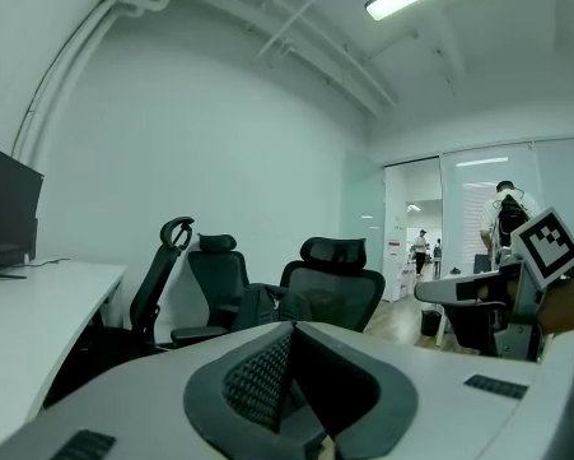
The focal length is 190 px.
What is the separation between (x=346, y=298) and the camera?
0.81 m

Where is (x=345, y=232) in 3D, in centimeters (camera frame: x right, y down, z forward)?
(85.7, 3.7, 274.5)

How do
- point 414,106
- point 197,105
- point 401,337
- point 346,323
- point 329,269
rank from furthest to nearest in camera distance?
point 414,106, point 401,337, point 197,105, point 329,269, point 346,323

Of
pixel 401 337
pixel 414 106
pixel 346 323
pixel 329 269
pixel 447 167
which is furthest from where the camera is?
pixel 414 106

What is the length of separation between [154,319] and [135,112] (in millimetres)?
1552

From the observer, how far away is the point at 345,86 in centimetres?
243.3

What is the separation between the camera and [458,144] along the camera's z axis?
208.8 cm

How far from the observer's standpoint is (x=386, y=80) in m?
2.49

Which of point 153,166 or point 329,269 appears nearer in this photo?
point 329,269

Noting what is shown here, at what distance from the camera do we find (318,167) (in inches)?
97.73

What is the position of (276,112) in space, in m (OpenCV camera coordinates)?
(-0.126, -1.387, 2.076)

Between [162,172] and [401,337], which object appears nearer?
[162,172]

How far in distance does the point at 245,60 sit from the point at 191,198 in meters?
1.72

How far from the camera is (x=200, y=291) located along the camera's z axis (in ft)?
5.28

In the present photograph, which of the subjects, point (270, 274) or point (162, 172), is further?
point (270, 274)

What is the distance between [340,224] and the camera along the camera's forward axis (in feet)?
8.88

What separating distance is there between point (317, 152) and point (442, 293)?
2.58m

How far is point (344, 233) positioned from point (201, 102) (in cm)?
238.3

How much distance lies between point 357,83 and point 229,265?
3.24m

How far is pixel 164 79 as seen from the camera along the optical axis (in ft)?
4.24

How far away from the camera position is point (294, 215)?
2238 millimetres

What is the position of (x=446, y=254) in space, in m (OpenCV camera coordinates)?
(2.206, 0.337, 2.205)

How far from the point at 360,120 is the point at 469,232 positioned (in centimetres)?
261.8
